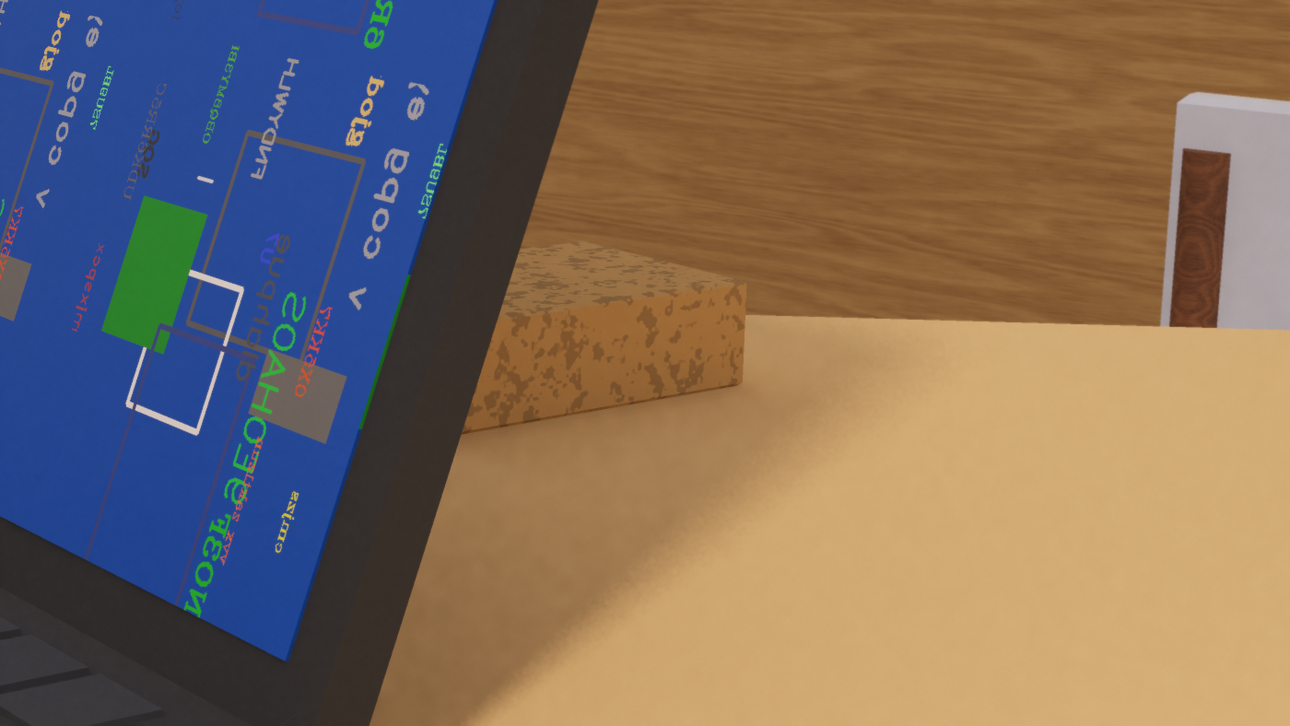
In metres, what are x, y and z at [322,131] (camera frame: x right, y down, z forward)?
(-0.042, -0.030, 0.366)

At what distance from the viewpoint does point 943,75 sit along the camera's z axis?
284.0cm

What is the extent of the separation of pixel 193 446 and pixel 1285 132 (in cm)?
125.6

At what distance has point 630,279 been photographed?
22.75 inches

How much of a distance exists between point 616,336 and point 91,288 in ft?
0.58

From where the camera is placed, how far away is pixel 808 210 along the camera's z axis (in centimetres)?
295.1

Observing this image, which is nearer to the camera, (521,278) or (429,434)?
(429,434)

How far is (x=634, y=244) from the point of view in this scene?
307.7 centimetres

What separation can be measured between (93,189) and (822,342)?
0.26 meters

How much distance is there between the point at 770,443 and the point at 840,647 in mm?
121

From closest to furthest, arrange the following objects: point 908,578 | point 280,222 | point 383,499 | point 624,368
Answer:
point 383,499
point 280,222
point 908,578
point 624,368

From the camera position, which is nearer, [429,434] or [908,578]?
[429,434]

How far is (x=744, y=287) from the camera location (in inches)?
22.88

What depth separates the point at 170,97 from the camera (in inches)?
15.56

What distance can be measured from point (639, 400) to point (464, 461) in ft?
0.19

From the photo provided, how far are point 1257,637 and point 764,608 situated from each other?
76 millimetres

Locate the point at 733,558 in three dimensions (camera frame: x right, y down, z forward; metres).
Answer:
(0.015, 0.032, 0.465)

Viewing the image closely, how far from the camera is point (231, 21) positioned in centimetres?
38.8

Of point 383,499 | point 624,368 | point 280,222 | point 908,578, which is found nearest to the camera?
point 383,499

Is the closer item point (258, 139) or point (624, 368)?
point (258, 139)

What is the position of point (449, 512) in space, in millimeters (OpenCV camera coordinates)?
(-34, 26, 486)

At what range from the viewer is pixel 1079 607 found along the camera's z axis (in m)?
0.45

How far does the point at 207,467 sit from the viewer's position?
367 mm
